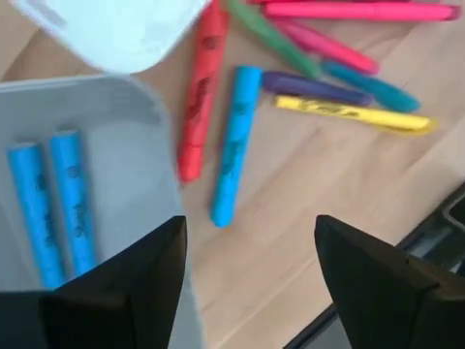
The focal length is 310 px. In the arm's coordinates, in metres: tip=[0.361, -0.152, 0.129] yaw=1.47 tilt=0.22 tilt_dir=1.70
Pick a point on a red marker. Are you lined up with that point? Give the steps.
Red marker: pixel (201, 92)
Going straight down, the gripper lands at: (203, 155)
Offset right in the image: about 0.000 m
Offset up in the image: about 0.043 m
Image right, in the arm's axes = (cos(yaw), sin(yaw)) = (cos(1.47), sin(1.47)) = (0.101, 0.995)
Image up, in the arm's axes = (-sin(yaw), cos(yaw)) = (-0.995, 0.101)
Move = offset right * image right + offset up * image up = 0.000 * (0.101, 0.995) + 0.043 * (-0.995, 0.101) = (-0.043, 0.004) m
Target = tip + move = (0.361, -0.152) + (-0.043, 0.004) = (0.318, -0.148) m
Distance to move = sqrt((-0.043)^2 + 0.004^2) = 0.043 m
Lined up (within 0.02 m)? 0.043 >= 0.02, so no
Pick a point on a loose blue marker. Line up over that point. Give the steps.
Loose blue marker: pixel (232, 145)
Going straight down, the gripper lands at: (203, 155)
Offset right in the image: about 0.021 m
Offset up in the image: about 0.006 m
Image right, in the arm's axes = (cos(yaw), sin(yaw)) = (cos(1.47), sin(1.47)) = (0.101, 0.995)
Image up, in the arm's axes = (-sin(yaw), cos(yaw)) = (-0.995, 0.101)
Move = offset right * image right + offset up * image up = 0.021 * (0.101, 0.995) + 0.006 * (-0.995, 0.101) = (-0.004, 0.022) m
Target = tip + move = (0.361, -0.152) + (-0.004, 0.022) = (0.357, -0.130) m
Distance to move = sqrt((-0.004)^2 + 0.022^2) = 0.022 m
Lined up already (within 0.02 m)? 0.022 >= 0.02, so no
